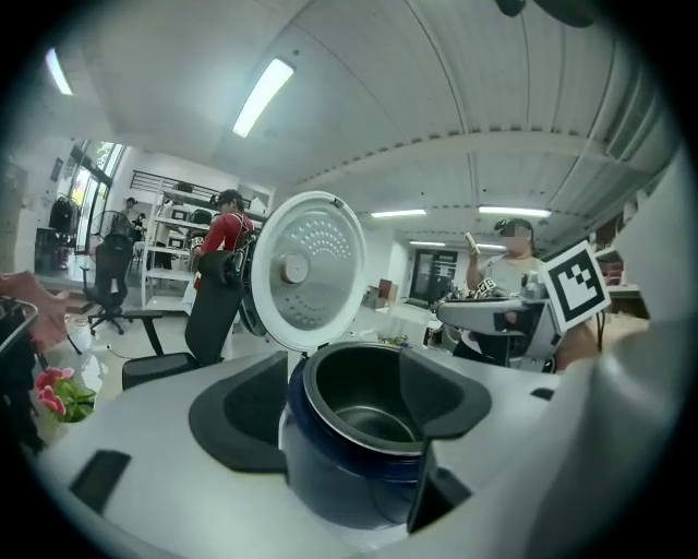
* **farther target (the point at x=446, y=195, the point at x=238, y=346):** The point at x=446, y=195
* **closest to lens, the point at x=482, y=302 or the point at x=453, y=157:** The point at x=482, y=302
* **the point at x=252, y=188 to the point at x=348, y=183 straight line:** 2.2 m
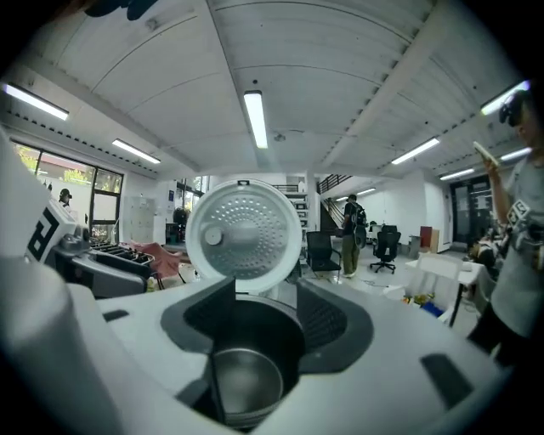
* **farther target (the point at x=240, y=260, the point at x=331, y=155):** The point at x=331, y=155
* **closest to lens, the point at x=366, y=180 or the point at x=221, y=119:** The point at x=221, y=119
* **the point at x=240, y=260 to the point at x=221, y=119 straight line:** 2.4 m
